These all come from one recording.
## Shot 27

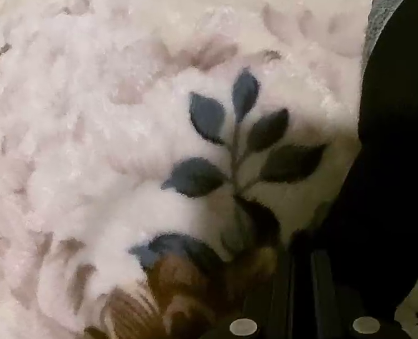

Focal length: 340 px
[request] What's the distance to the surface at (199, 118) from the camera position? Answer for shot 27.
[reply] It's 0.162 metres away.
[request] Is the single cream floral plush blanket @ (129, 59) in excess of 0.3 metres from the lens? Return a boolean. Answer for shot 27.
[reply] false
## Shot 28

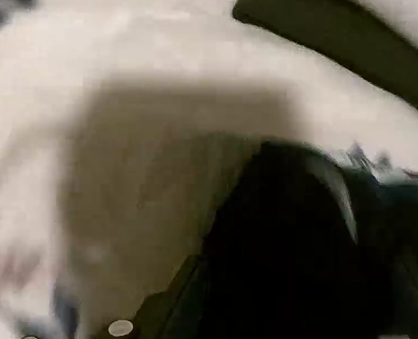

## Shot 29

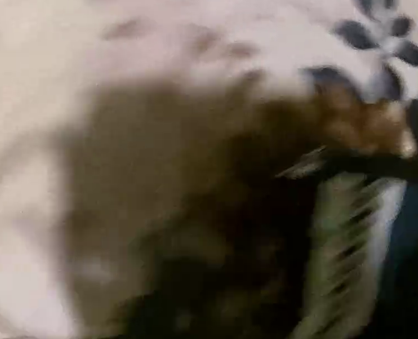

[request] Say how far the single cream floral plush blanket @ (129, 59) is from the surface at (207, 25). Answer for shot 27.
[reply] approx 0.046 metres
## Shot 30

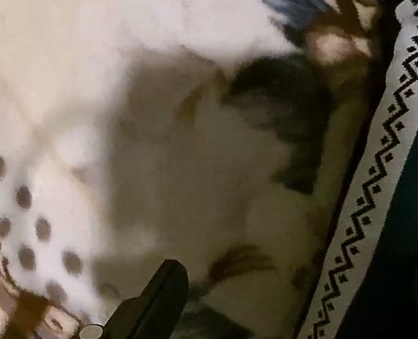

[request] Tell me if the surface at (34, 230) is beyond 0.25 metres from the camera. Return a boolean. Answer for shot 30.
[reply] false
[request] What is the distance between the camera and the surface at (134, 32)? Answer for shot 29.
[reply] Looks like 0.137 metres.
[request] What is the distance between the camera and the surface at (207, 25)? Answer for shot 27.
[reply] About 0.178 metres from the camera.
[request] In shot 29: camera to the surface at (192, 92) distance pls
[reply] About 0.140 metres.
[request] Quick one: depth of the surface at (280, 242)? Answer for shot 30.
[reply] The camera is 0.148 metres from the surface at (280, 242).
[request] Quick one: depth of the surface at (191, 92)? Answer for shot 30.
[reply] 0.139 metres or so.
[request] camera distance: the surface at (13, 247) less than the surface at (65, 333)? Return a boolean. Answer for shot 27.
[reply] false
